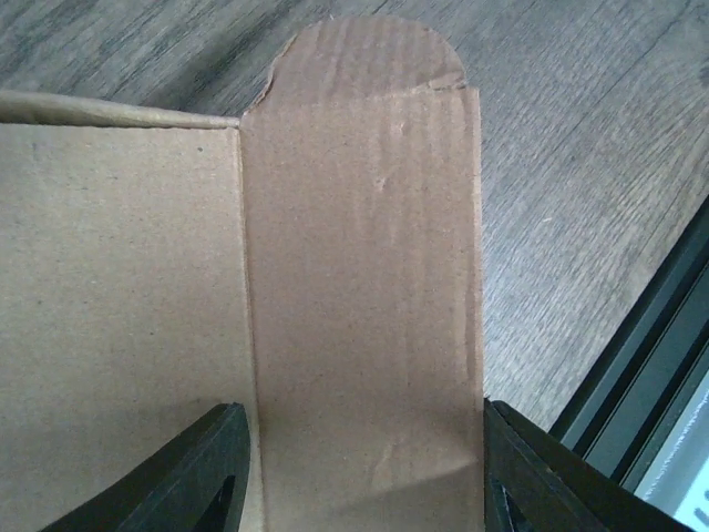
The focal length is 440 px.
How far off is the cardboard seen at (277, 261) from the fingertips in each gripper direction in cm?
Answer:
1.8 cm left, 3.5 cm up, 1.2 cm forward
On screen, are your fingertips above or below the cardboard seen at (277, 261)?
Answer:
below
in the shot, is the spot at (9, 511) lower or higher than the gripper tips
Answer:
lower
